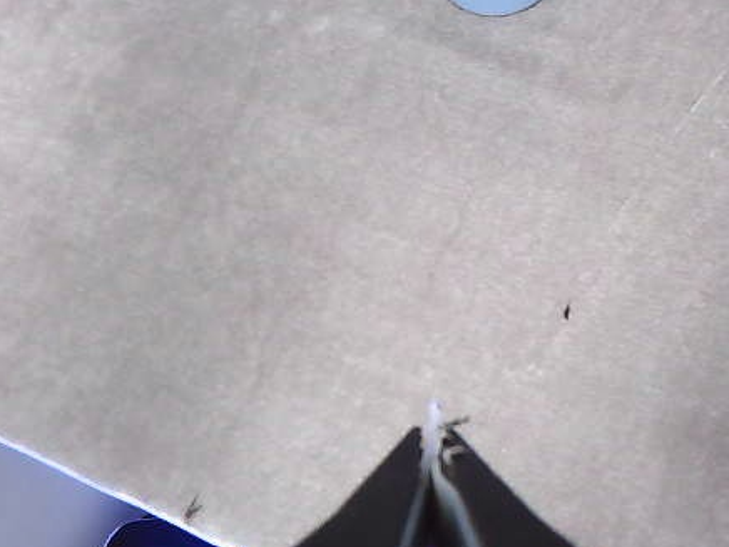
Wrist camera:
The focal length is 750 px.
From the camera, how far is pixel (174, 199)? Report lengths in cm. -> Approximately 34.4 centimetres
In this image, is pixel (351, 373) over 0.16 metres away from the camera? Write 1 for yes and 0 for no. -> 1
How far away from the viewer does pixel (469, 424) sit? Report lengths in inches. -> Approximately 11.2 inches
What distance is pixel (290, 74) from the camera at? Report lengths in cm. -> Approximately 35.2 centimetres
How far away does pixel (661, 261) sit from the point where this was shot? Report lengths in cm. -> Approximately 28.6 centimetres
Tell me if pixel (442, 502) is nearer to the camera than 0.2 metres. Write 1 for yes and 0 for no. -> 1
